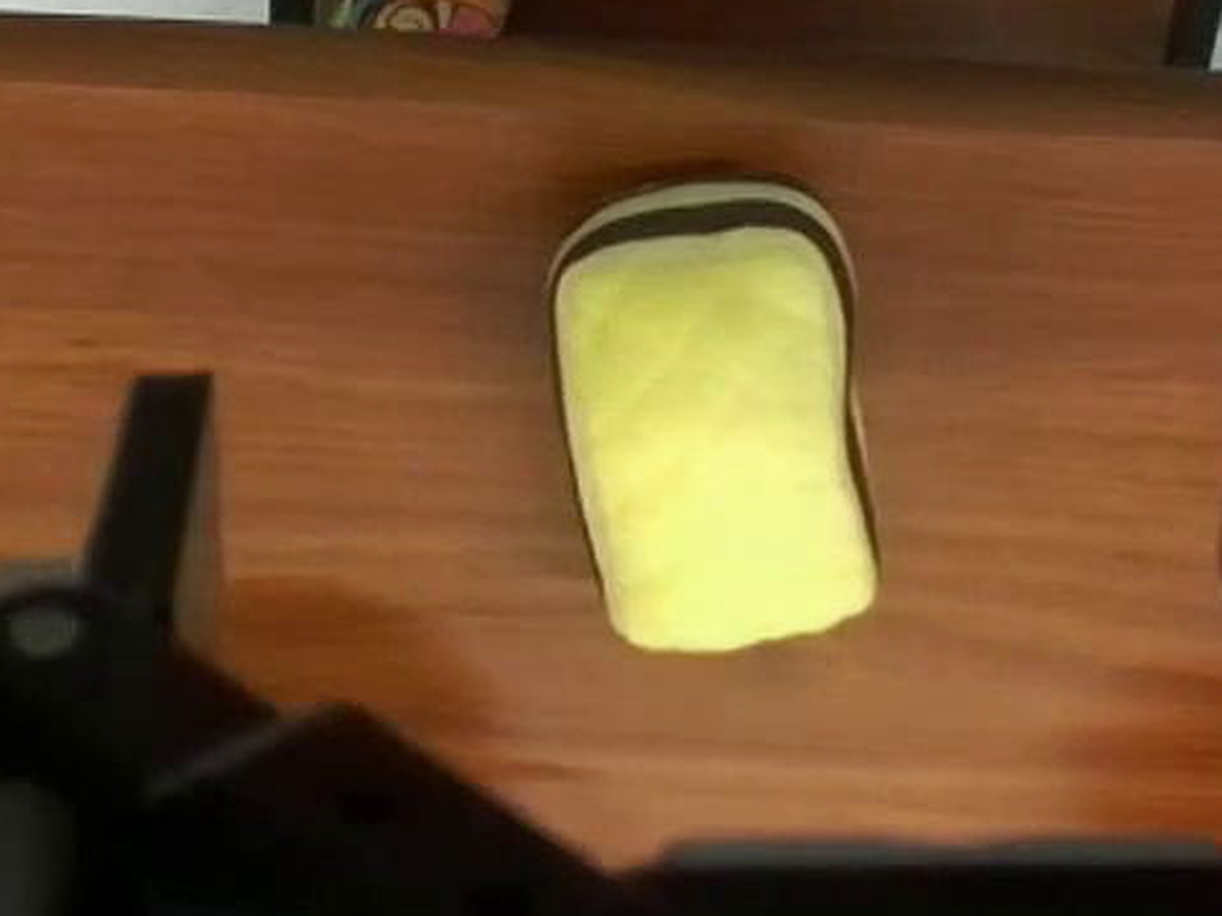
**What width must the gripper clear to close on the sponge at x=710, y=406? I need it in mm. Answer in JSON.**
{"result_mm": 49}

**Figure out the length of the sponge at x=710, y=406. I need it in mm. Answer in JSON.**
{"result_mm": 83}

